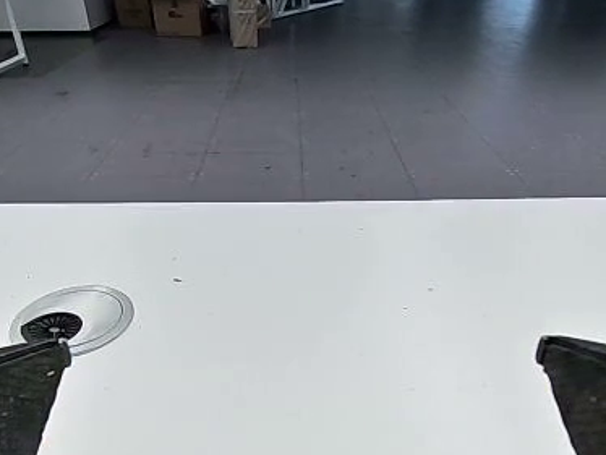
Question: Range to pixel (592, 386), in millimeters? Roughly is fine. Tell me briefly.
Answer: Around 78 mm.

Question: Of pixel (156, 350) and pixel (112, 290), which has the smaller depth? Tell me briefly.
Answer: Pixel (156, 350), I think.

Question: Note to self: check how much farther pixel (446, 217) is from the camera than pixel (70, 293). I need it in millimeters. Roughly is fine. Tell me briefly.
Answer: Approximately 82 mm.

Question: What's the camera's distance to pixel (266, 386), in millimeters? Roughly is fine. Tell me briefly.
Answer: Approximately 223 mm.

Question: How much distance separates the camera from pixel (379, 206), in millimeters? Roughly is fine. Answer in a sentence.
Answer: I'd estimate 385 mm.

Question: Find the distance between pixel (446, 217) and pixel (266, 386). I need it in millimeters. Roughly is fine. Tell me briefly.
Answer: 209 mm

